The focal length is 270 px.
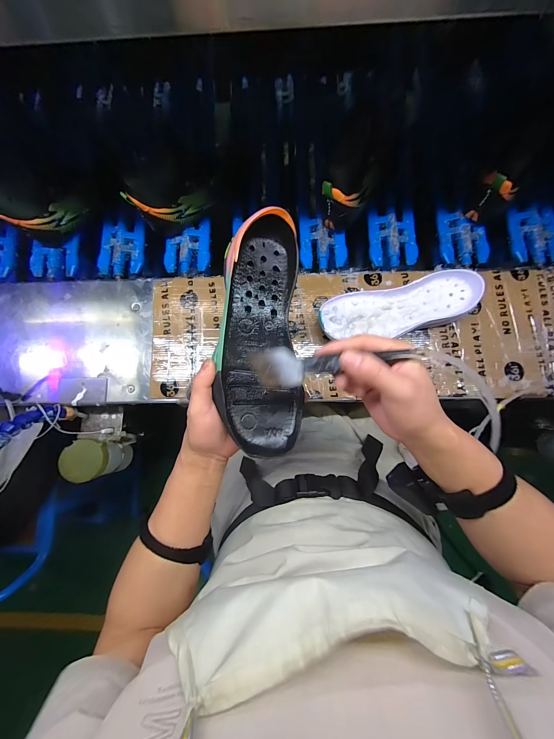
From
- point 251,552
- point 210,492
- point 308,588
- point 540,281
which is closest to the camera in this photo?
point 308,588

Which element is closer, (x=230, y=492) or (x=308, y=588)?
(x=308, y=588)

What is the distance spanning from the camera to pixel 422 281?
0.468m

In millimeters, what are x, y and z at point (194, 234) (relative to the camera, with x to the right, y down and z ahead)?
(-175, -285, 573)

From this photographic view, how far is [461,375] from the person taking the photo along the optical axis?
47.1cm

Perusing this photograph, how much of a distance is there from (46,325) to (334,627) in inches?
25.38

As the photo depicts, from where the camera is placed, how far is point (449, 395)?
0.473 metres

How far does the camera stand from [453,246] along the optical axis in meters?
0.558

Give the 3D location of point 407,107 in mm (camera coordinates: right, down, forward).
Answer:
(260, -519, 539)

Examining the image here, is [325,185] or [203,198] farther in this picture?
[203,198]

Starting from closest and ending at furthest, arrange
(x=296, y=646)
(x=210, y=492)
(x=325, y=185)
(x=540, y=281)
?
(x=296, y=646) → (x=210, y=492) → (x=325, y=185) → (x=540, y=281)

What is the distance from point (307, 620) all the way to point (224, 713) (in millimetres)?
67

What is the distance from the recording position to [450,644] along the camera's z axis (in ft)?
0.540

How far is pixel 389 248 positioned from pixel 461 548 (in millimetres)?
523

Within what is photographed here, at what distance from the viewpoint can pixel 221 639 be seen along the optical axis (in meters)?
0.197

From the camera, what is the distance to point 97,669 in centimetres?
25.2

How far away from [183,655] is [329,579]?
0.121 metres

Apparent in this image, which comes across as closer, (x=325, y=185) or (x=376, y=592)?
(x=376, y=592)

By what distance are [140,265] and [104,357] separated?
0.688 ft

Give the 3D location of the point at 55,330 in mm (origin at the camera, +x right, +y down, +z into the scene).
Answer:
(-424, -74, 519)

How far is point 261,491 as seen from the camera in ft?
1.239

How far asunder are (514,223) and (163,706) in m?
0.870

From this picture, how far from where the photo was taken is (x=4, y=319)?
0.533 m
